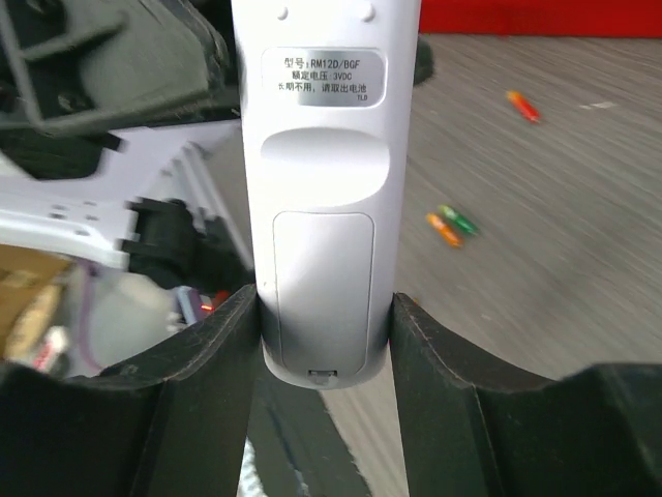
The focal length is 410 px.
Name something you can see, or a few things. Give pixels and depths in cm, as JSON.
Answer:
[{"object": "remote control", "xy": [323, 208], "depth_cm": 10.8}]

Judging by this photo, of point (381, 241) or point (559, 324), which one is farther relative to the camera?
point (559, 324)

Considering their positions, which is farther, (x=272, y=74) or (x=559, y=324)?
(x=559, y=324)

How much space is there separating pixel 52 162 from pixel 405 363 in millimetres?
276

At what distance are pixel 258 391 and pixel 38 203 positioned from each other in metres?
0.29

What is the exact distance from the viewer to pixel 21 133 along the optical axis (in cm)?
24.5

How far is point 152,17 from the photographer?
3.82 inches

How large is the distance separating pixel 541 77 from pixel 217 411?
0.43 meters

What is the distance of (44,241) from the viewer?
1.308 ft

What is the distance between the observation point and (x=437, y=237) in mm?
395

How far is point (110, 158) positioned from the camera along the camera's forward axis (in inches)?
26.98

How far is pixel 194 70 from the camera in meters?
0.09

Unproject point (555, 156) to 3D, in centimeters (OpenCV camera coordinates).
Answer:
(19.9, -8.1, 35.9)

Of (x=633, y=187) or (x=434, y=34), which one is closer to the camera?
(x=633, y=187)

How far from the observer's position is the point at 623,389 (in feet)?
0.11

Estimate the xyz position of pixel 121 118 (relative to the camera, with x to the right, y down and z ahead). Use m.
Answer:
(-0.061, -0.038, 0.117)

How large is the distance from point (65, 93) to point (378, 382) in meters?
0.33

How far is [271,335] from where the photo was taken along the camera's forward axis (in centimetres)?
13.0
